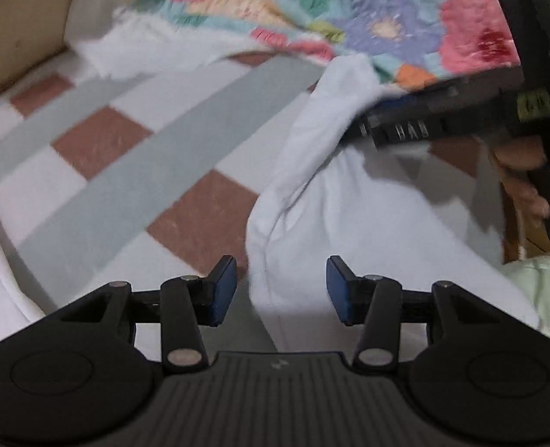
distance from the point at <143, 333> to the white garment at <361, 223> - 0.145 m
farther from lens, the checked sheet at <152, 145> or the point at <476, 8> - The point at <476, 8>
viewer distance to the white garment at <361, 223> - 0.205 m
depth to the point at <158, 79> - 0.279 m
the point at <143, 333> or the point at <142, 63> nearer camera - The point at <143, 333>
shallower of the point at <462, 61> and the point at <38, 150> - The point at <38, 150>
